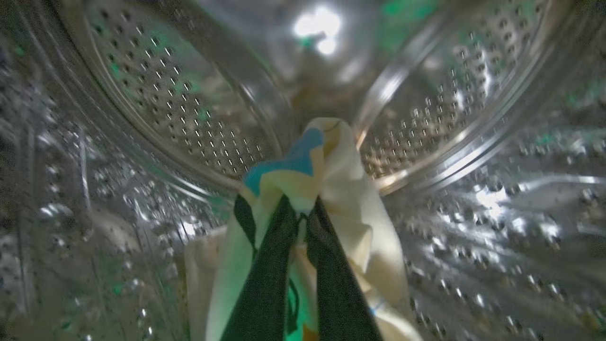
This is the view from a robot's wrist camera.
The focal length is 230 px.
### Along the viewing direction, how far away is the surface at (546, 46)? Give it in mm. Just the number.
195

